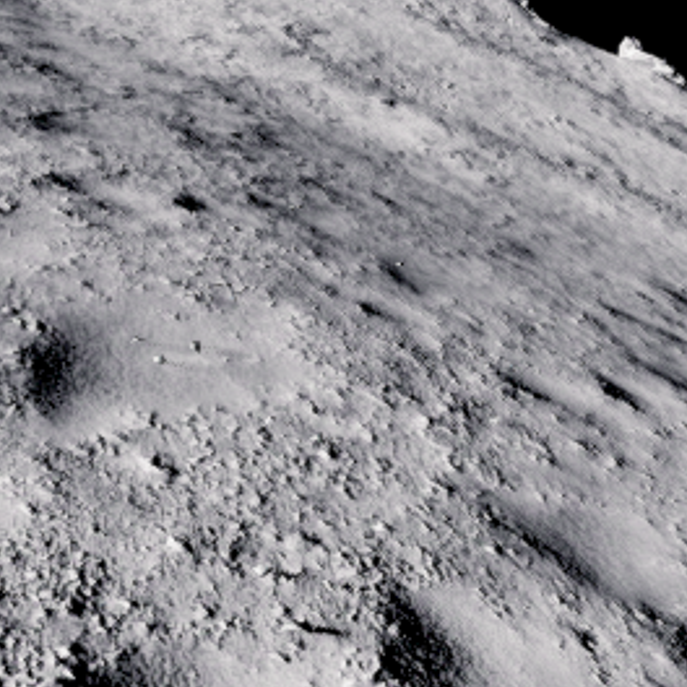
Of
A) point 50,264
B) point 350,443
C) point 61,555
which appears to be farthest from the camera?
point 50,264

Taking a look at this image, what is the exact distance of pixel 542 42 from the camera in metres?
52.5

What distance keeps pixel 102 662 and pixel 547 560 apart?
2.00 metres

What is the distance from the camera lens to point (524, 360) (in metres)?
6.50

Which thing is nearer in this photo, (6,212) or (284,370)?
(284,370)

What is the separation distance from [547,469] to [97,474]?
2414 millimetres

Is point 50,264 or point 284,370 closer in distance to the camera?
point 284,370

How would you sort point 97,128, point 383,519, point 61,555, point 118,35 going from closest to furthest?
point 61,555, point 383,519, point 97,128, point 118,35

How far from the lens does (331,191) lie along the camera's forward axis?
1085 centimetres

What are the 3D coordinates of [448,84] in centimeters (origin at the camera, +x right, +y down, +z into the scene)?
(372, -845, 2964)

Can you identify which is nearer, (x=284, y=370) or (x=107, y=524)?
(x=107, y=524)

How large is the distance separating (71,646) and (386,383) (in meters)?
2.91

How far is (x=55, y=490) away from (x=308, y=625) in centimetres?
116

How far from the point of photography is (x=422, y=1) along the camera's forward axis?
163 ft

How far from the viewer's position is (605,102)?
37154mm

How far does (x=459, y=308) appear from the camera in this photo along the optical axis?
7.42 meters

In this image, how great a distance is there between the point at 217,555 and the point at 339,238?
569 centimetres

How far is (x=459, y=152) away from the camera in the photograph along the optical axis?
19.7 m

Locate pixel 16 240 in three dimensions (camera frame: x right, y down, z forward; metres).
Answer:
(-2.04, -0.60, 5.78)

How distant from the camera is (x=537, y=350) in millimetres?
6891

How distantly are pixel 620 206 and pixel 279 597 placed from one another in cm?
1853

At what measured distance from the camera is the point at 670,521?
14.2 feet

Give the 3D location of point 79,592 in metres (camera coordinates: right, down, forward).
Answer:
(-0.88, 0.84, 2.81)
